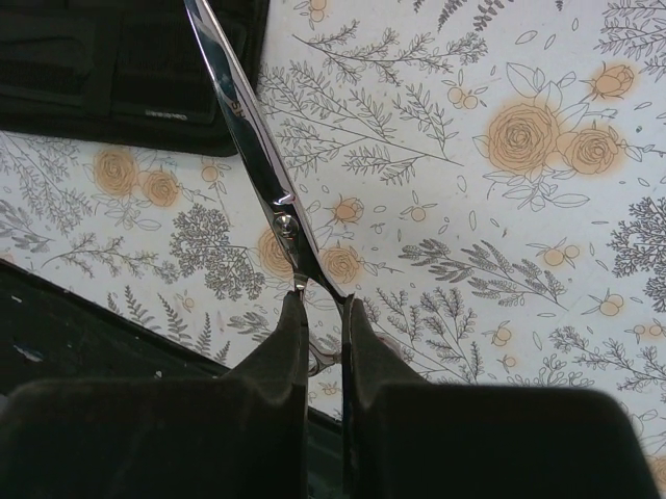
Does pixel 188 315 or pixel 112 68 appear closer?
pixel 112 68

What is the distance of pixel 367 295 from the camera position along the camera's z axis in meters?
0.289

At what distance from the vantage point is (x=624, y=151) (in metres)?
0.238

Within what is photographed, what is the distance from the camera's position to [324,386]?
0.310m

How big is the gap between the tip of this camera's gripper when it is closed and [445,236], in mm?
145

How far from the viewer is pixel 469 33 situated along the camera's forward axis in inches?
9.57

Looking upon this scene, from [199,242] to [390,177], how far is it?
15.0cm

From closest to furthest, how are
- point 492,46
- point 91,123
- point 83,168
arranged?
point 492,46, point 91,123, point 83,168

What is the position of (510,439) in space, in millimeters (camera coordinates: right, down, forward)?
(14, 14, 31)

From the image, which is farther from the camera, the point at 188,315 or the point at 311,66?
the point at 188,315

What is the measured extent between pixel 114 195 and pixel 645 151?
0.362 metres

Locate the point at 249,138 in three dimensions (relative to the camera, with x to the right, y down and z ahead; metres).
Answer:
(-0.024, -0.034, 0.119)

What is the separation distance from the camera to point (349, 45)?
25.9cm

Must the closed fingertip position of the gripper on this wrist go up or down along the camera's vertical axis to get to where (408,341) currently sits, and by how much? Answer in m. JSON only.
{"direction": "down", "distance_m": 0.043}

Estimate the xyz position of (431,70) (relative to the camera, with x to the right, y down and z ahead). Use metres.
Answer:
(0.061, -0.114, 0.252)

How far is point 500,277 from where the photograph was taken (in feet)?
0.876

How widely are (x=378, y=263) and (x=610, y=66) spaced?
0.179 metres

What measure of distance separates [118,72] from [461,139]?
0.238m

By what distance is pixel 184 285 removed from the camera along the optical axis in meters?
0.319

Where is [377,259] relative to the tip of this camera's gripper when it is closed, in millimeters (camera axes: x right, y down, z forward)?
(32, -15, 133)

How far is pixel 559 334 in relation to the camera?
26.6 centimetres

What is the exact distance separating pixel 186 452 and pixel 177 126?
290mm

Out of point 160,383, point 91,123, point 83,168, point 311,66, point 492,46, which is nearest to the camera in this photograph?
point 160,383

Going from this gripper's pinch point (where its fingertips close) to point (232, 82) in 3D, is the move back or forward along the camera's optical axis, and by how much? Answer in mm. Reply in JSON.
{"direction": "back", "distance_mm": 36}

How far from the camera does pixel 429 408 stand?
1.29 inches

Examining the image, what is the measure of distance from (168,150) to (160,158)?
1.0 centimetres
